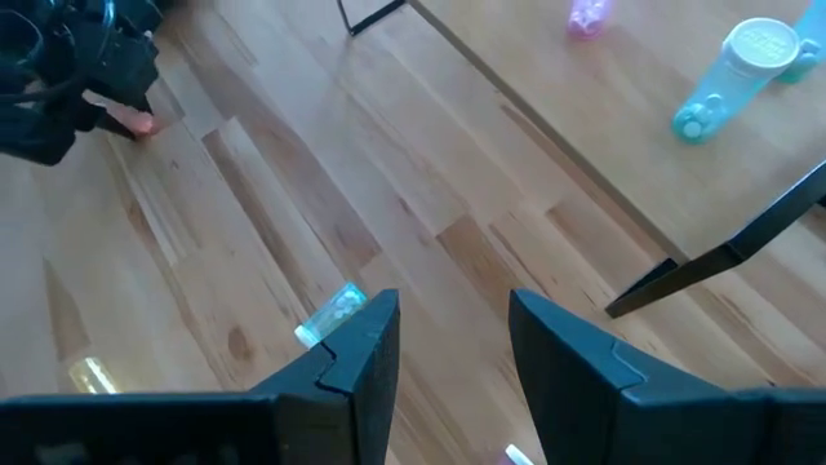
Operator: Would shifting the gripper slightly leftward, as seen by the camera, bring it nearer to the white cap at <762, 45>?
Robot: no
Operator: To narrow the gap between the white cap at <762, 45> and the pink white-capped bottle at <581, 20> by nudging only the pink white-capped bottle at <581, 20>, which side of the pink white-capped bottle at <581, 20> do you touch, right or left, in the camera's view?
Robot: left
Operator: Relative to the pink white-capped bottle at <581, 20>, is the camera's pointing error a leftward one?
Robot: yes
